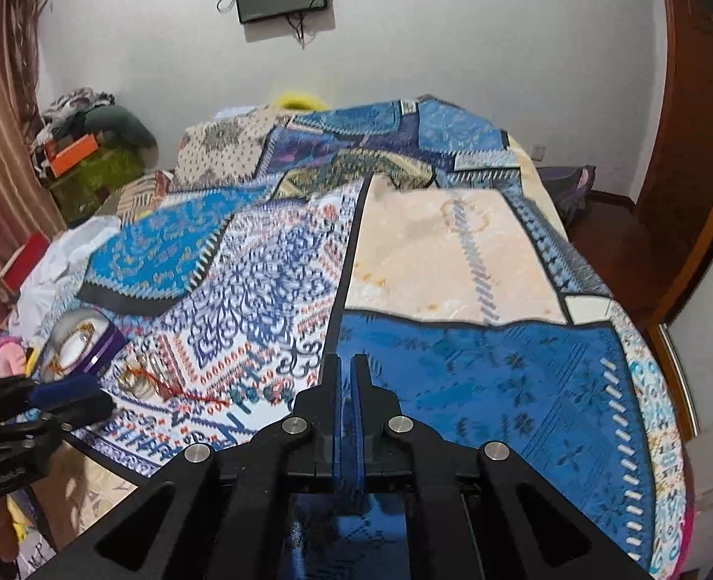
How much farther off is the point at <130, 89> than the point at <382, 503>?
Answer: 0.997 m.
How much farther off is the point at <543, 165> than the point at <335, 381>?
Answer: 1.274 m.
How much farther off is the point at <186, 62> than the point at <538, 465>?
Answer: 0.942 m.
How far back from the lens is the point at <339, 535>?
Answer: Somewhere near 0.088 m.
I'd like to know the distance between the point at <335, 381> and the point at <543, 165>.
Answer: It's about 1.798 m.
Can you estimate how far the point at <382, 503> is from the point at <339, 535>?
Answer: Looks like 0.021 m.
